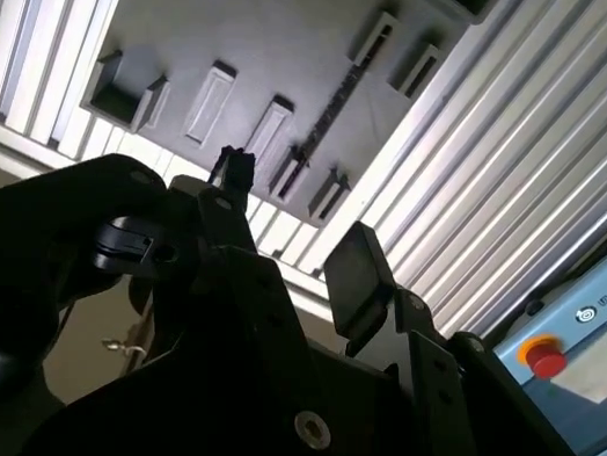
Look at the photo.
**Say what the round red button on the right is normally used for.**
stopping a machine in an emergency

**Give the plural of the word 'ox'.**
oxen

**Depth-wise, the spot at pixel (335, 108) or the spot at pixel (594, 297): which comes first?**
spot at pixel (335, 108)

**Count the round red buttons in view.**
one

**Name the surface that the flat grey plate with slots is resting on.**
a ridged silver metal surface

